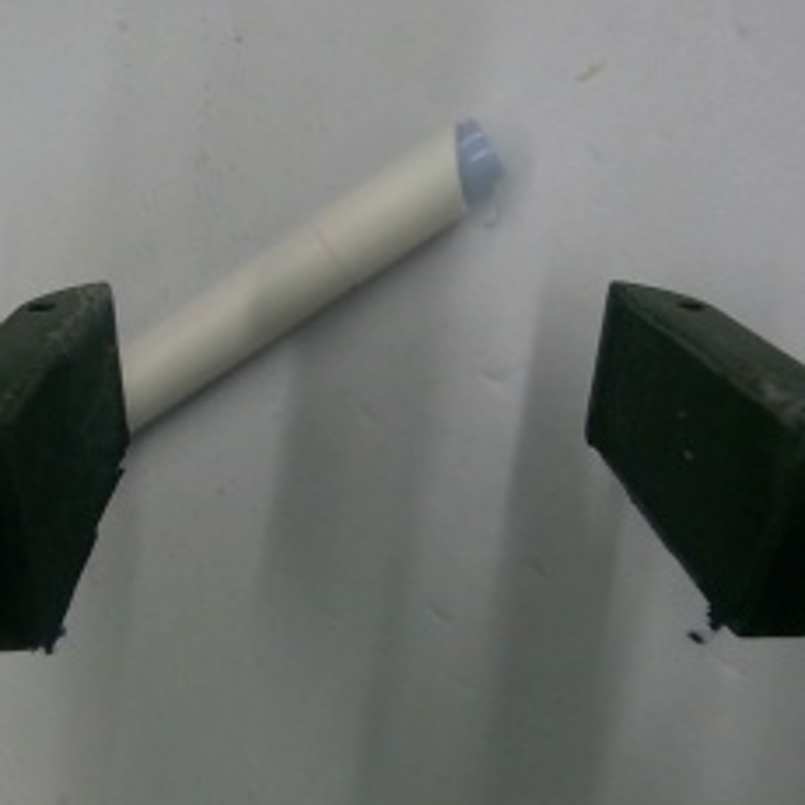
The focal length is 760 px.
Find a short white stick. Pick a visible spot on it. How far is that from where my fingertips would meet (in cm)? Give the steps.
Where the fingertips would meet: pixel (352, 353), depth ~ 10.8 cm
Short white stick: pixel (295, 271), depth ~ 12.0 cm
Forward = object depth - fingertip depth = 12.0 - 10.8 = 1.2 cm
Right of the fingertips ~ -0.8 cm
Down from the fingertips ~ -1.3 cm
Distance = sqrt(forward**2 + right**2 + down**2) = sqrt(1.2**2 + (-0.8)**2 + (-1.3)**2) = 1.9 cm
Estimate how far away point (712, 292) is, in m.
0.112
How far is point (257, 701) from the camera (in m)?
0.130
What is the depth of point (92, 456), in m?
0.095
